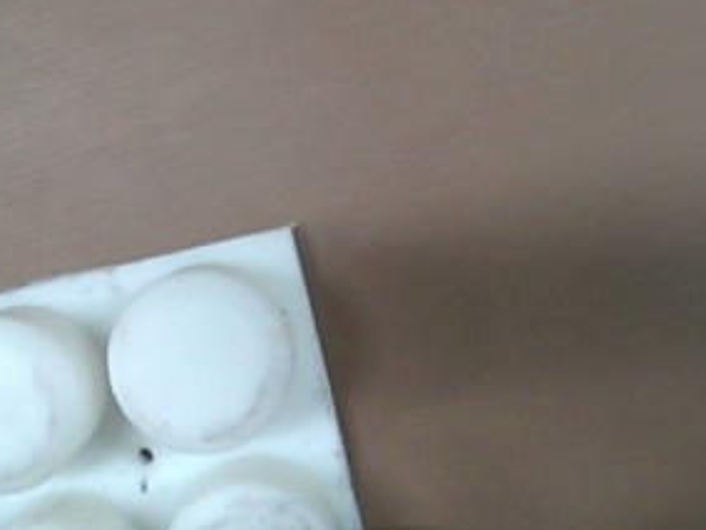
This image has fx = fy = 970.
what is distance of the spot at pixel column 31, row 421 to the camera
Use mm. 134
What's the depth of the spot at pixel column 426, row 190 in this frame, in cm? 15.6
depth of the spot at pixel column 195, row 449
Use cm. 13.7
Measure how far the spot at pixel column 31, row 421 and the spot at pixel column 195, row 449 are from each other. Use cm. 2.4
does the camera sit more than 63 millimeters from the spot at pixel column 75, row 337 yes
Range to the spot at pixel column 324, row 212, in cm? 15.6
